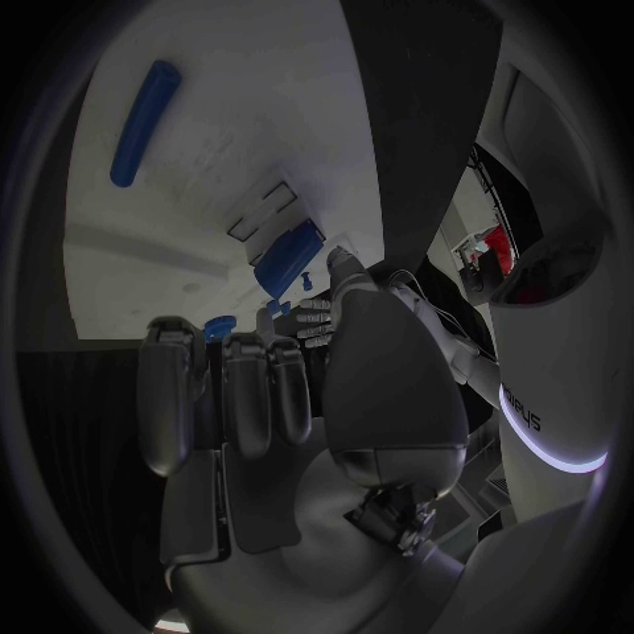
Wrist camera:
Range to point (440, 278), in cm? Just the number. 124.5
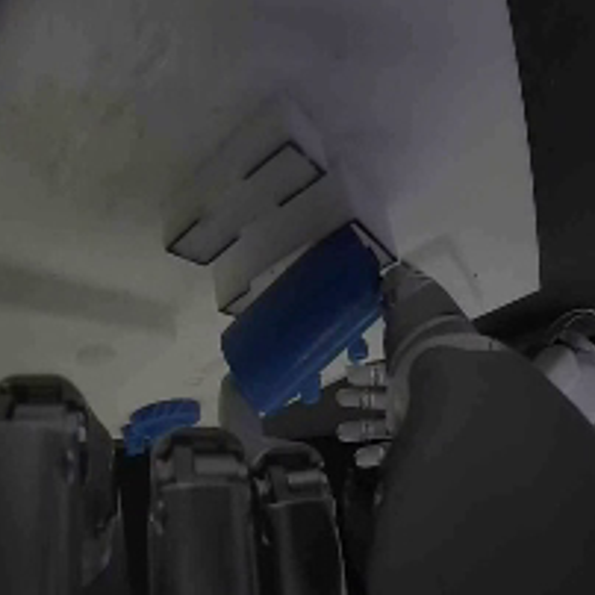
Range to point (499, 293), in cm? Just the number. 28.8
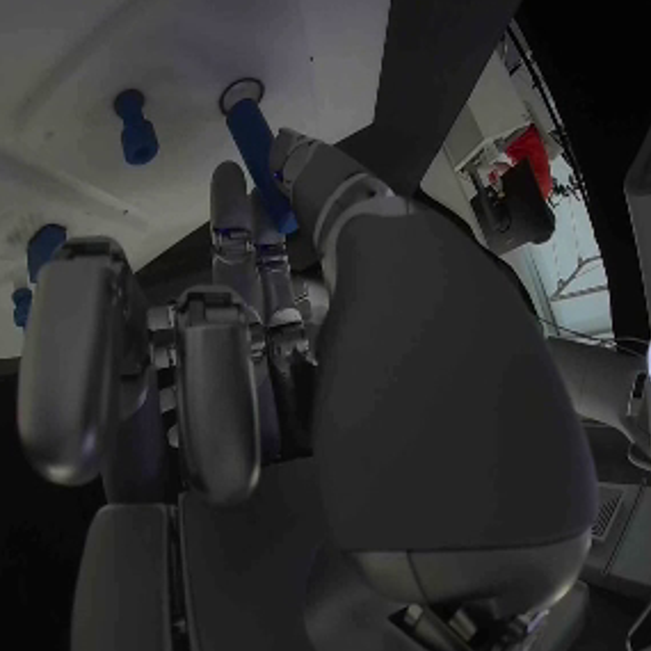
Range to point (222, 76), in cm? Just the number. 11.3
